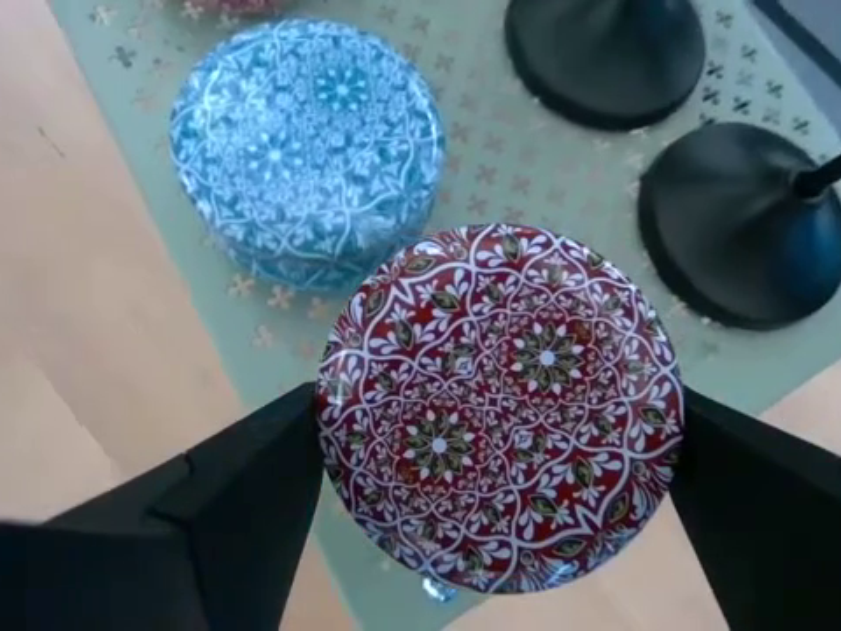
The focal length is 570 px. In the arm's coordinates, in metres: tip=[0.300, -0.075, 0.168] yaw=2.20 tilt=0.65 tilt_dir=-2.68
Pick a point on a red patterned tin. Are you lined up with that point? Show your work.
Red patterned tin: pixel (498, 402)
Going straight down, the gripper lands at: (499, 408)
Offset right in the picture ≈ -0.005 m
Offset up in the picture ≈ -0.001 m
Picture right, in the arm's axes = (cos(yaw), sin(yaw)) = (cos(2.20), sin(2.20)) = (-0.589, 0.808)
Picture up, in the arm's axes = (-sin(yaw), cos(yaw)) = (-0.808, -0.589)
Move = offset right * picture right + offset up * picture up = -0.005 * (-0.589, 0.808) + (-0.001) * (-0.808, -0.589) = (0.004, -0.003) m
New position = tip + move = (0.300, -0.075) + (0.004, -0.003) = (0.304, -0.078) m
Length of the move = sqrt(0.004^2 + (-0.003)^2) = 0.005 m
Lined up (within 0.02 m)? 0.005 < 0.02, so yes
